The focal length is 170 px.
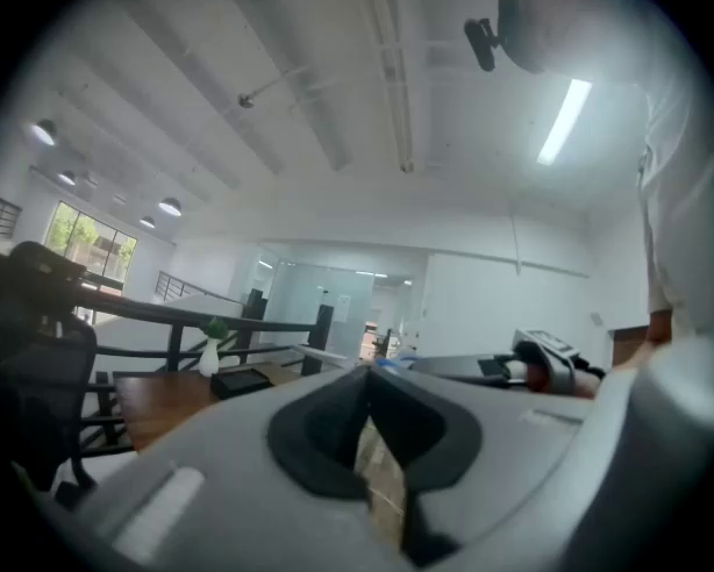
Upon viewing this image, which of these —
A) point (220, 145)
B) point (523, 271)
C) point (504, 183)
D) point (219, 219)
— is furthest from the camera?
point (219, 219)

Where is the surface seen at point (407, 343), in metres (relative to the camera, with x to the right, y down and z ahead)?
(0.969, 1.115, 3.228)

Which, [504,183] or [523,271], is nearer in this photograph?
[523,271]

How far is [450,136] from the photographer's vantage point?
1712 mm

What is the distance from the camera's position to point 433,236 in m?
2.07

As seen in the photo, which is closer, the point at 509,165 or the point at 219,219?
the point at 509,165

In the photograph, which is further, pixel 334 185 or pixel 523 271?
pixel 334 185

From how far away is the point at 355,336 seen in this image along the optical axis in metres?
4.22

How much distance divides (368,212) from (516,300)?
2.29 m

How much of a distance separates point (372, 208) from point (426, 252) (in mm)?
1006

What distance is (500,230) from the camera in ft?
6.00

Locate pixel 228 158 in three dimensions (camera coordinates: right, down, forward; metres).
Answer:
(-2.763, -2.690, 2.779)

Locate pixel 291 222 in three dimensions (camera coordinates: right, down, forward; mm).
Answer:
(-1128, -1081, 2817)

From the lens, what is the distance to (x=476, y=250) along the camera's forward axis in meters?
1.87

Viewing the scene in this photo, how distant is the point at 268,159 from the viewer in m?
2.90

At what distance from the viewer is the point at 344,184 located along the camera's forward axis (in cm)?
270.2

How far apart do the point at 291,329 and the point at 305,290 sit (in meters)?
3.34

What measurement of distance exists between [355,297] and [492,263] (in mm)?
3166

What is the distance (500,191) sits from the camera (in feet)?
6.32

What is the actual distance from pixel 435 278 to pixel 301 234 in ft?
6.84

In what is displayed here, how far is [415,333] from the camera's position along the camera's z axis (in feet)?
10.52

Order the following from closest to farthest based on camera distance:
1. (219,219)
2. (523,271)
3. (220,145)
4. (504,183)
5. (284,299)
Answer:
(523,271) → (504,183) → (220,145) → (219,219) → (284,299)

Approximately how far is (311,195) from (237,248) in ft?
7.23
